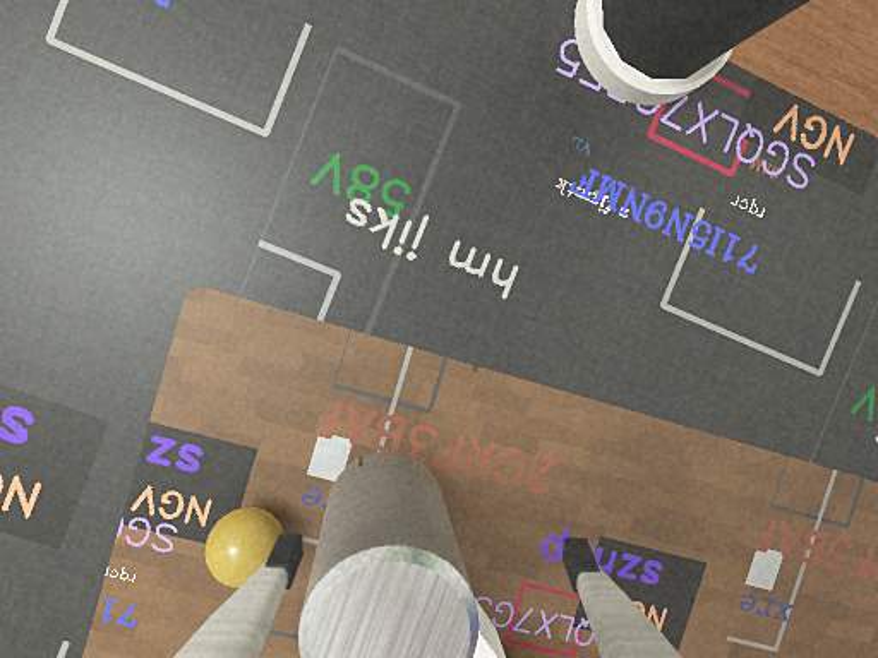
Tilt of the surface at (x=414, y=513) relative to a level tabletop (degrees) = 90 deg
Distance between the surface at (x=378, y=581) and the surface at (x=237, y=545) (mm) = 112 mm
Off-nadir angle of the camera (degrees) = 8 deg
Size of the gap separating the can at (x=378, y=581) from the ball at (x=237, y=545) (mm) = 22 mm
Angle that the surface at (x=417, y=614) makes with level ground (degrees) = 0 deg
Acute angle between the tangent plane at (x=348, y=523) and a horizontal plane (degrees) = 90 deg
